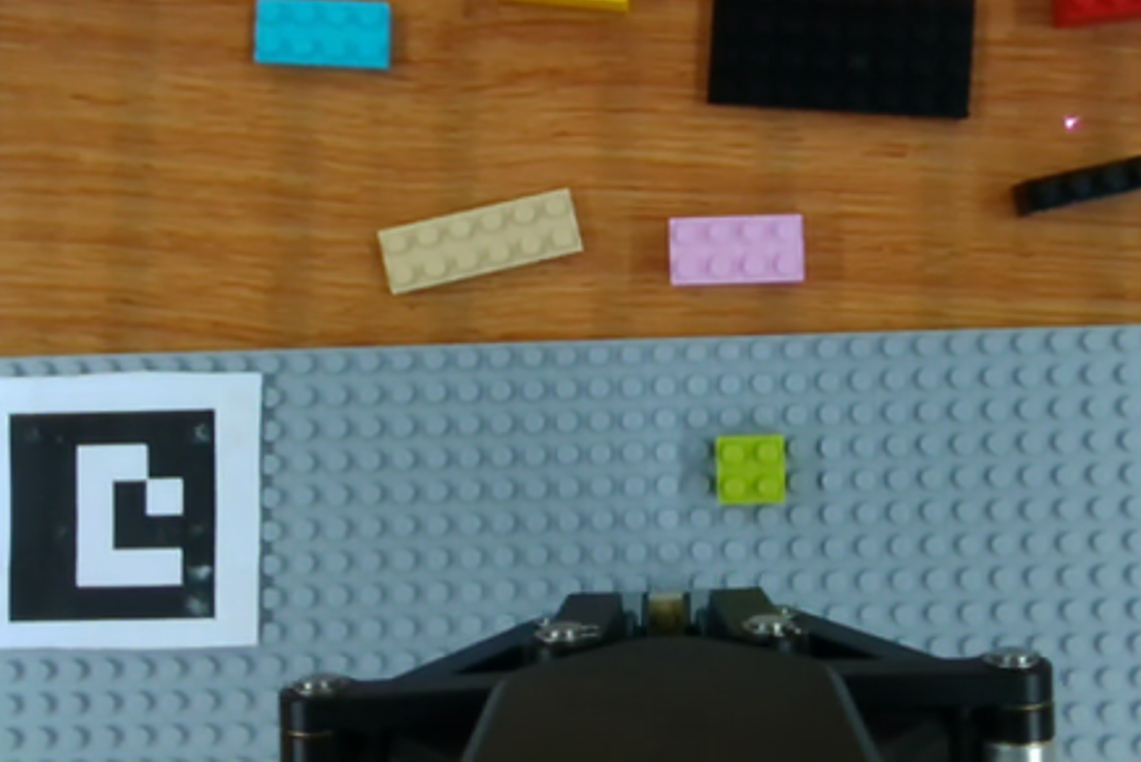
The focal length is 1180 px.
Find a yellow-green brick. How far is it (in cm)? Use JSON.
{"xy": [749, 470], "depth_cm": 27.8}
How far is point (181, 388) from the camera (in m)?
0.287
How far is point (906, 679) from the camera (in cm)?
13.0
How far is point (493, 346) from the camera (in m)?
0.287
